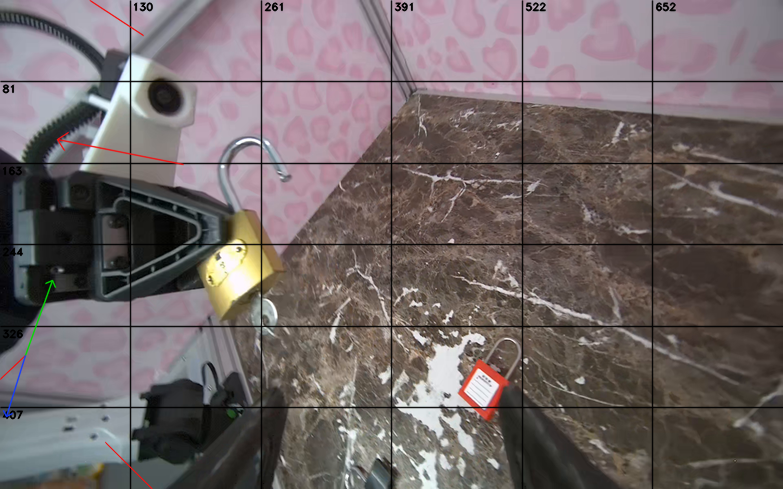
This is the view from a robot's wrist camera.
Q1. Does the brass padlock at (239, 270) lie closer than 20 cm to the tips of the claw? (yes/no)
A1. Yes

